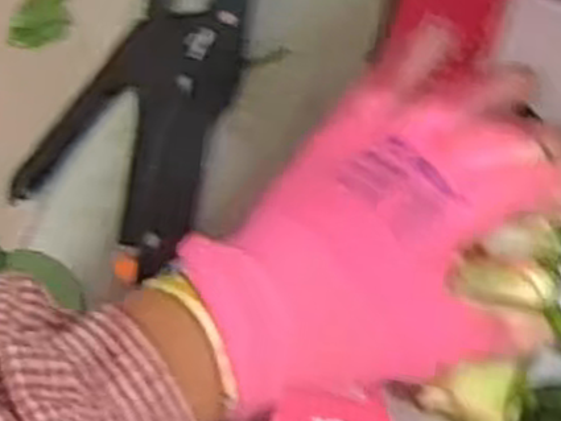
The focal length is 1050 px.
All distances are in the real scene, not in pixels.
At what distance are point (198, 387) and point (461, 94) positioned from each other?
16.6 centimetres

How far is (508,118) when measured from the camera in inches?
16.96

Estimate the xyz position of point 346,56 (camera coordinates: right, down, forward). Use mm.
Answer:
(34, -80, 538)

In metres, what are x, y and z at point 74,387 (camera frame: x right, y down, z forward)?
(-0.067, 0.057, 0.344)

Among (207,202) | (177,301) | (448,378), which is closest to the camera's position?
(177,301)

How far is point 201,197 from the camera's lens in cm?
52.6

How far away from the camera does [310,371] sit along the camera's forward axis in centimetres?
37.3

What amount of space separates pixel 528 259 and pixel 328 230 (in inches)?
3.66

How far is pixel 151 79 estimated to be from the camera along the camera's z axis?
1.652 ft

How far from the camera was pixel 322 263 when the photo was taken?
0.372 metres

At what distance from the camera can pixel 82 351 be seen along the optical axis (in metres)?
0.354

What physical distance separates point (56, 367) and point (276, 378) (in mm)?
76

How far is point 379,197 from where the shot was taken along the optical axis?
37.7cm

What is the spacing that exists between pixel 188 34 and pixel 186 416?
8.15 inches

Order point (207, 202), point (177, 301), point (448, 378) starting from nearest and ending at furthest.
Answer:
point (177, 301) < point (448, 378) < point (207, 202)

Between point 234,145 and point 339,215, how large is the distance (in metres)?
0.160

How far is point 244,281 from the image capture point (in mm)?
373

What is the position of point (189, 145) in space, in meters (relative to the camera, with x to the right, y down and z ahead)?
(-0.045, -0.032, 0.517)

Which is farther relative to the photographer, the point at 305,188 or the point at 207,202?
the point at 207,202

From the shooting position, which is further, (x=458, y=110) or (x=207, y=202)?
(x=207, y=202)

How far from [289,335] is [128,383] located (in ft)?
0.189

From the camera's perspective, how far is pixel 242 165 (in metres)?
0.534

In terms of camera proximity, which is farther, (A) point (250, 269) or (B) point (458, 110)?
(B) point (458, 110)
